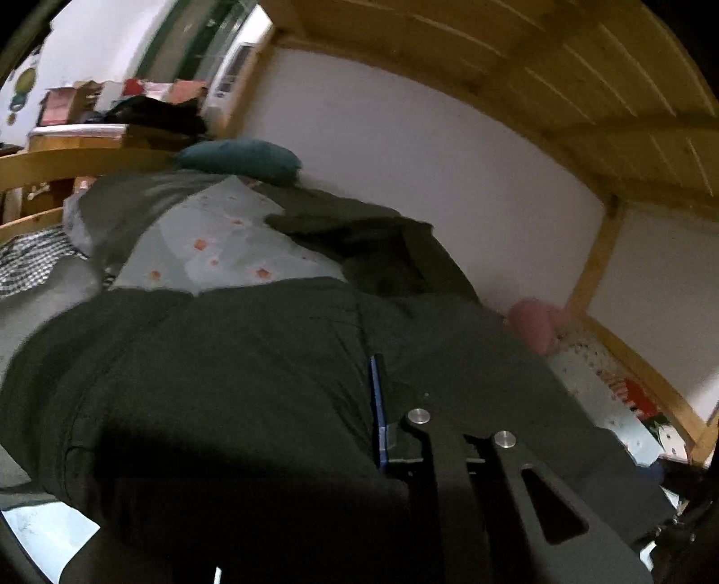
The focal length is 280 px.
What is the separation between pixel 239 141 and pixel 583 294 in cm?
165.1

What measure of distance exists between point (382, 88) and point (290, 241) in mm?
888

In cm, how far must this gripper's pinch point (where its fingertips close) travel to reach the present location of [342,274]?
40.5

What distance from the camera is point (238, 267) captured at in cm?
44.4

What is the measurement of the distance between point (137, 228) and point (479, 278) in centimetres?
126.0

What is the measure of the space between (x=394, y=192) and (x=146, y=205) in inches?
35.89

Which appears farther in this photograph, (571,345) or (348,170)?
(348,170)

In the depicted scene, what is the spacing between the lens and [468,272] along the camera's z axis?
3.863ft

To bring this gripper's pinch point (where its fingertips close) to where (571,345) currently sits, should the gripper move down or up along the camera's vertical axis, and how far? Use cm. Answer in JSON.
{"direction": "down", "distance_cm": 13.5}

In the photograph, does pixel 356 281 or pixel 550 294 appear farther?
pixel 550 294

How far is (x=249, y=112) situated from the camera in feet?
3.15

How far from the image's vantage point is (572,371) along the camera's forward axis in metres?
0.71

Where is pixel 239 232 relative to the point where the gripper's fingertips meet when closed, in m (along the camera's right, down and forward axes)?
(-0.226, -0.166, 0.364)

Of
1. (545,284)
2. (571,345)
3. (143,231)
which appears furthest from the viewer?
(545,284)

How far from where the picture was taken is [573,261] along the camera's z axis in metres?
1.11

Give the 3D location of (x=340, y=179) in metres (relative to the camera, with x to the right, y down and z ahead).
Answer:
(-0.067, -0.492, 1.069)

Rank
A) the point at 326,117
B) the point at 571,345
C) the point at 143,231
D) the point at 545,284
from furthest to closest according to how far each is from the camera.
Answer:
the point at 545,284 > the point at 326,117 > the point at 571,345 > the point at 143,231

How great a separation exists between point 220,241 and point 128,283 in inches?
7.50

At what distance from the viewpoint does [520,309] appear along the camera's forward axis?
0.91m

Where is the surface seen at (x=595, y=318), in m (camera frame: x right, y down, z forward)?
(1.175, 0.094, 0.993)

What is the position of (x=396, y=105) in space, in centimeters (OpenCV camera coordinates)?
(16.4, -80.9, 94.8)

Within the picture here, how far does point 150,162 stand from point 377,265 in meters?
0.77

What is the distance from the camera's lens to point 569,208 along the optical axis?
3.359 feet

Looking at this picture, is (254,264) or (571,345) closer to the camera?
(254,264)

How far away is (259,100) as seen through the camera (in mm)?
943

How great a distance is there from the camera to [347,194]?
109.1cm

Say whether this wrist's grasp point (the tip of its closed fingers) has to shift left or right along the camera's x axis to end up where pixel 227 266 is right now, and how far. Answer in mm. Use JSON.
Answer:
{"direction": "left", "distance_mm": 220}
